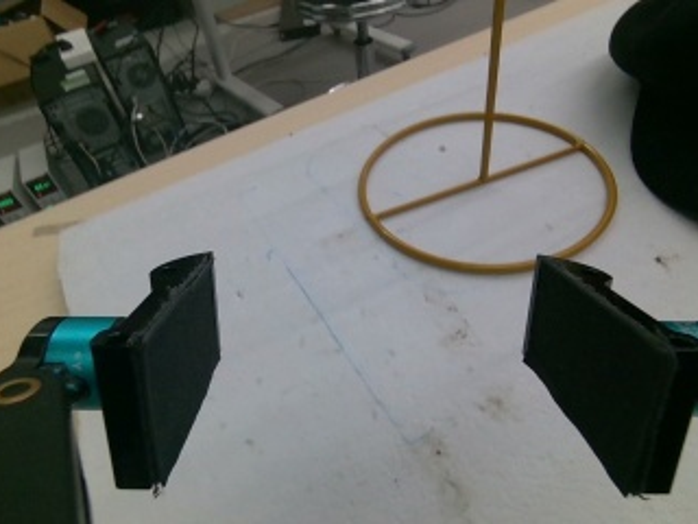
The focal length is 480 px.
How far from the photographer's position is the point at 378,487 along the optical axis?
0.658ft

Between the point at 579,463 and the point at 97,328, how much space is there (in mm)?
196

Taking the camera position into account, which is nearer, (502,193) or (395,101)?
(502,193)

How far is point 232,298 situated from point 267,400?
73 millimetres

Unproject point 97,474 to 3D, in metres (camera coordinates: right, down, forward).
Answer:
(-0.120, 0.101, 0.218)

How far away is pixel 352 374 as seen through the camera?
238 mm

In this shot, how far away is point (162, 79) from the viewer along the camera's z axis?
4.906 ft

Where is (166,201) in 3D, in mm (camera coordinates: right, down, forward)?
(-138, -46, 353)

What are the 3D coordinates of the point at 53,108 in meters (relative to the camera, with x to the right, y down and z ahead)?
(-0.778, -0.405, 1.204)

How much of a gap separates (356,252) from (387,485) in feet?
0.452

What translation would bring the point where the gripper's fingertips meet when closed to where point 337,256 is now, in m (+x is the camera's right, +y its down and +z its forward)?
(-0.012, -0.011, 0.179)

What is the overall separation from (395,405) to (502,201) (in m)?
0.154

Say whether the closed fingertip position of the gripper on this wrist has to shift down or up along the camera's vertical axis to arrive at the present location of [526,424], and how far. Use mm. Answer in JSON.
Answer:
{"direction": "down", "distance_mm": 64}

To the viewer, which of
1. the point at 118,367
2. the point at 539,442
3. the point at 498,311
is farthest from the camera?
the point at 498,311

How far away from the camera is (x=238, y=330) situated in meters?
0.264

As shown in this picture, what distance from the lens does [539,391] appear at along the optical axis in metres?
0.221

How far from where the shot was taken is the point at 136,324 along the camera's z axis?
0.074 metres

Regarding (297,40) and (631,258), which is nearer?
(631,258)

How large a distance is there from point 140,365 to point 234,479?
16.3 cm

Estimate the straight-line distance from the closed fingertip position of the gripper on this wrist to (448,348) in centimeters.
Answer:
14.0

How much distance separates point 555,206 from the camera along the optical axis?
29.8 cm

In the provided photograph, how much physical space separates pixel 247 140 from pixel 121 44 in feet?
4.312

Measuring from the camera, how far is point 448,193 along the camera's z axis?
0.315m

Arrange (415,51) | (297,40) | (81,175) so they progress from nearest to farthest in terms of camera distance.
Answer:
(81,175)
(415,51)
(297,40)

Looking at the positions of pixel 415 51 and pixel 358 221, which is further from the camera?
pixel 415 51

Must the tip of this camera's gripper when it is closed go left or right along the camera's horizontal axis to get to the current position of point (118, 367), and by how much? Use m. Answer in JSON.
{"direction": "left", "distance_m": 0.039}

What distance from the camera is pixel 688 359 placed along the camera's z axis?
0.068 m
